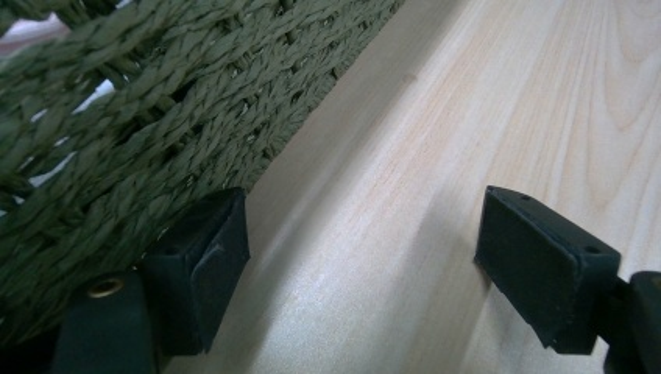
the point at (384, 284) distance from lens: 0.10 m
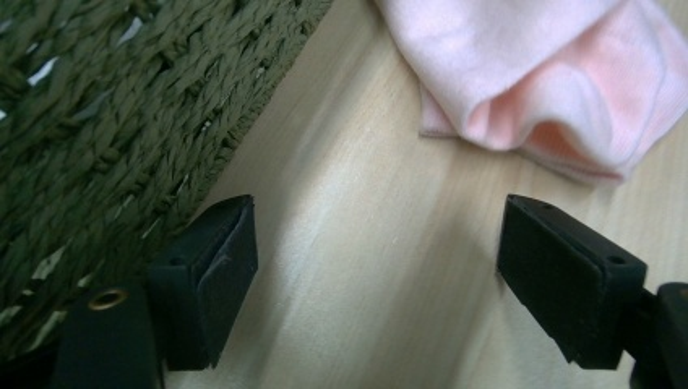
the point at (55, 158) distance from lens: 0.06 m
